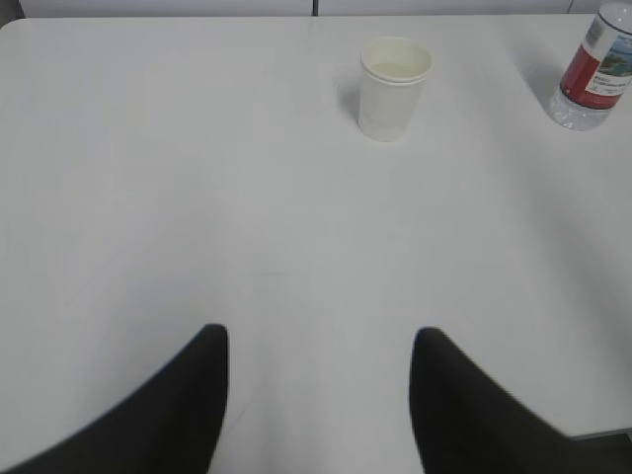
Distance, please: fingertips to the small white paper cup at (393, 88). about 15 inches
